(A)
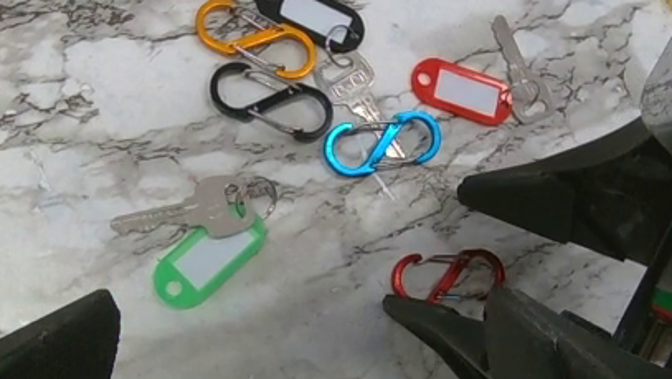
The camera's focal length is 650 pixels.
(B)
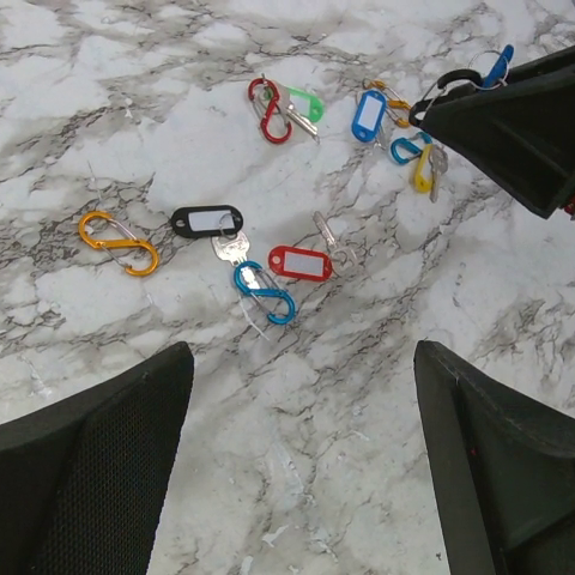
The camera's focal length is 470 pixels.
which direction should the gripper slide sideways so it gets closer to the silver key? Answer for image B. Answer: right
